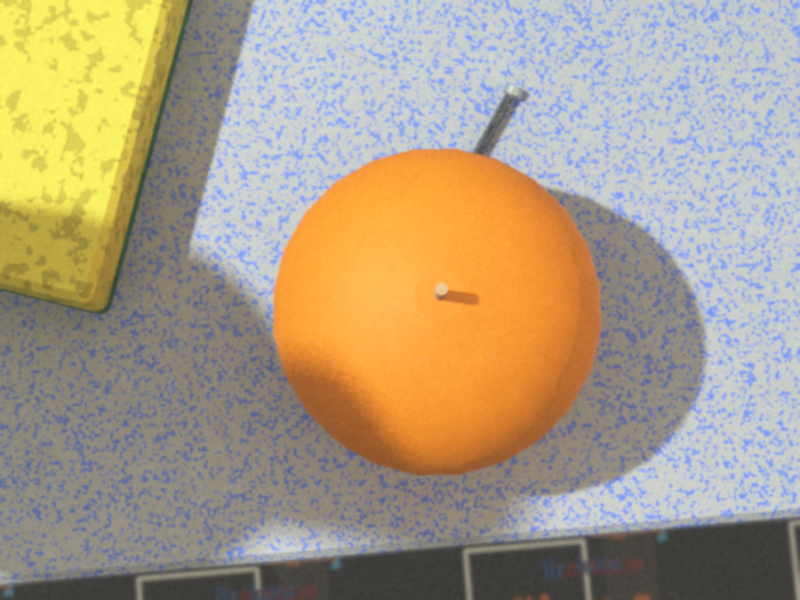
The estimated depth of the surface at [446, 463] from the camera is 0.391 m.
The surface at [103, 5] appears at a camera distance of 0.422 m.
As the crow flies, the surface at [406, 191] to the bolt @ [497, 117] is 0.069 m.
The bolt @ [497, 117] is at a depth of 0.445 m.
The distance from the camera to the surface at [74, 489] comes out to 0.438 m.
